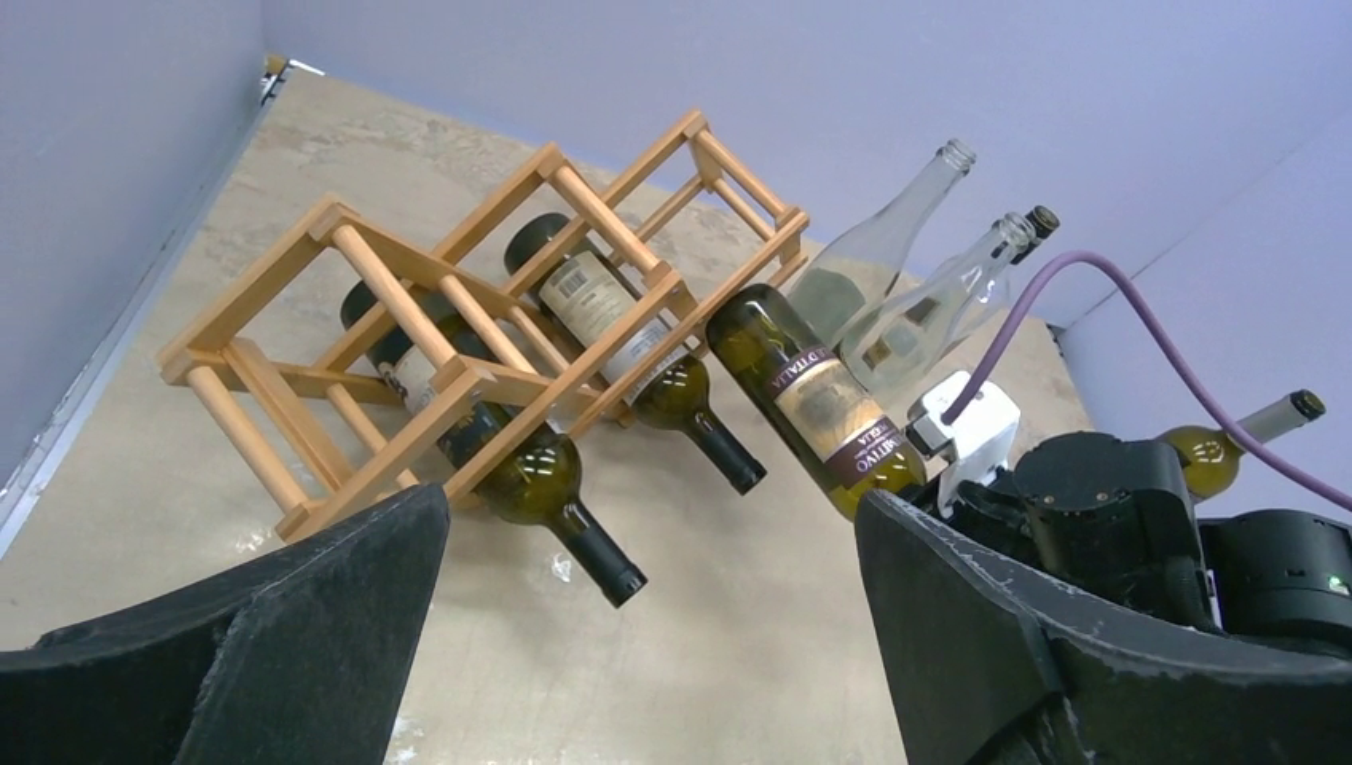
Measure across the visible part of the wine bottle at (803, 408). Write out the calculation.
True span ≈ 6.8 cm
Edges: (777, 429), (848, 373)
Span in pixels = √((848 - 777)² + (429 - 373)²) = 90 px
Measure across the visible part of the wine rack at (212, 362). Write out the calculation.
True span ≈ 39.2 cm
Edges: (226, 435), (746, 170)
Span in pixels = √((746 - 226)² + (435 - 170)²) = 584 px
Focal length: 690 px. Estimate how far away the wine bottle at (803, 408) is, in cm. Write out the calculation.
Depth = focal length · true span / span in pixels = 690 · 6.8 / 90 = 52.1 cm
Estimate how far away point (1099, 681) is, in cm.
6.4
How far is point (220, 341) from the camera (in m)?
0.361
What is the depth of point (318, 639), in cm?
9.5
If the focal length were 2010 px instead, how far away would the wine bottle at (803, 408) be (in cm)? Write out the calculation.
Depth = focal length · true span / span in pixels = 2010 · 6.8 / 90 = 151.9 cm
